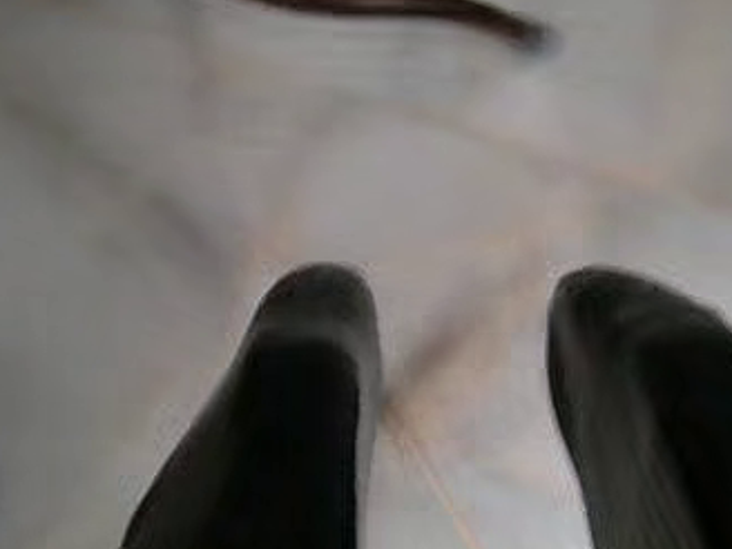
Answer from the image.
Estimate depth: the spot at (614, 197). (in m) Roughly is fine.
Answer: 0.71
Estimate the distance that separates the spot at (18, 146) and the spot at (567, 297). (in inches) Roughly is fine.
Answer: 29
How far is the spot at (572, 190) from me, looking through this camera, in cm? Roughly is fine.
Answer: 71
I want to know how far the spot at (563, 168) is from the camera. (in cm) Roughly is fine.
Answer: 72
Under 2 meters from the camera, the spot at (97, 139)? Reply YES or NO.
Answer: YES
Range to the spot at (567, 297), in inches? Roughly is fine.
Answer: 4
